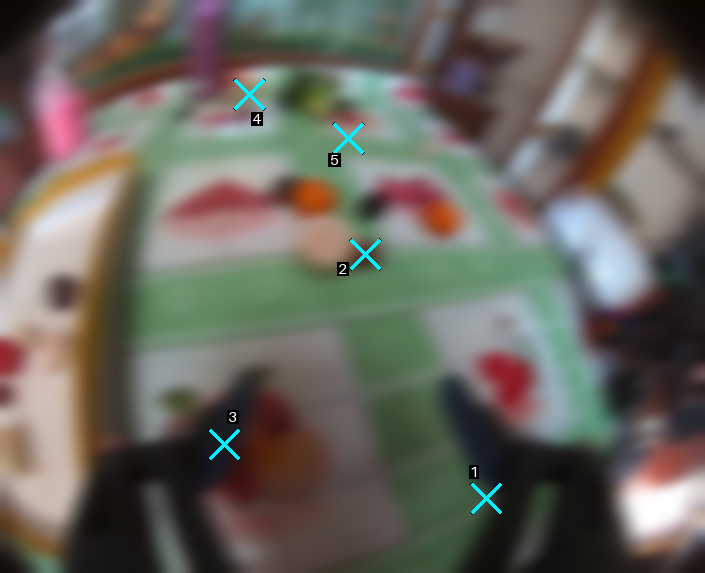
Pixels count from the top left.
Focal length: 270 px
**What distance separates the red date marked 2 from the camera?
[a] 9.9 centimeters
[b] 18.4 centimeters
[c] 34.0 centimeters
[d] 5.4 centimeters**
b

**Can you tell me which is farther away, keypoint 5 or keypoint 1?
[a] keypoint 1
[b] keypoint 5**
b

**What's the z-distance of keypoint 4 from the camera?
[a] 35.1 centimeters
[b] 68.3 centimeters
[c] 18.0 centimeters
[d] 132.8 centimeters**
a

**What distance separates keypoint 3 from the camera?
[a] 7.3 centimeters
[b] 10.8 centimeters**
a

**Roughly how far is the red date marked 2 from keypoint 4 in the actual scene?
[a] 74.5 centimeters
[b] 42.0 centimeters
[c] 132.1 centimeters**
b

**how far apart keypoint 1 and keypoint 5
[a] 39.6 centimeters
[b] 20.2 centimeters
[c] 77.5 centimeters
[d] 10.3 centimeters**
a

